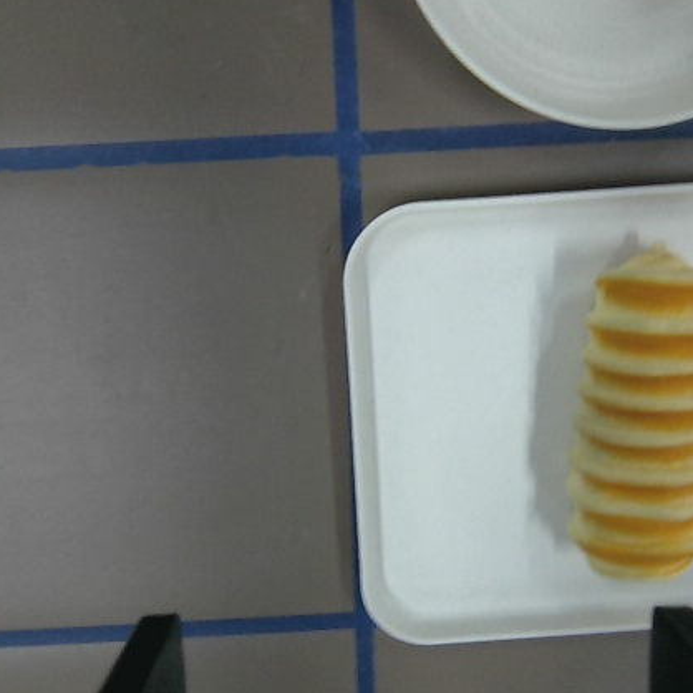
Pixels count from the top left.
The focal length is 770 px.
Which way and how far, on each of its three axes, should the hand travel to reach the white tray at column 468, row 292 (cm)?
4.0 right, 6.2 up and 20.4 forward
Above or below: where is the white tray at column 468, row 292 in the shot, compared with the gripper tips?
above
